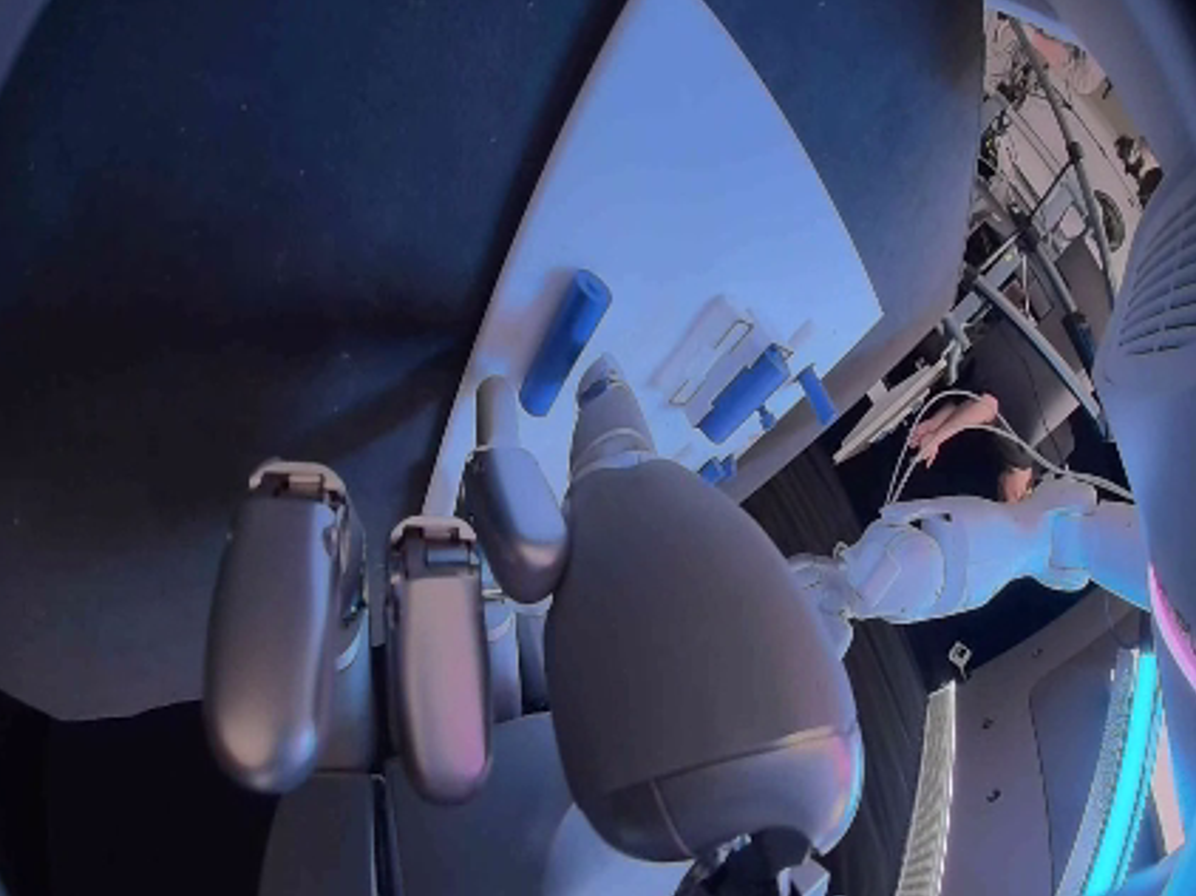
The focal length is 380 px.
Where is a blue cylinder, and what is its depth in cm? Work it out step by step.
Position in the image: (588, 296)
Endpoints: (529, 413), (596, 278)
Apparent span = sqrt((596 - 529)^2 + (413 - 278)^2) = 151 px
True span: about 5.0 cm
Depth = focal length * true span / apparent span = 380 * 5.0 / 151 = 12.6 cm
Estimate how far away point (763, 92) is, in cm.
9.3
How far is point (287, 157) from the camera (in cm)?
6.1
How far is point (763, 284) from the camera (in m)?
0.179
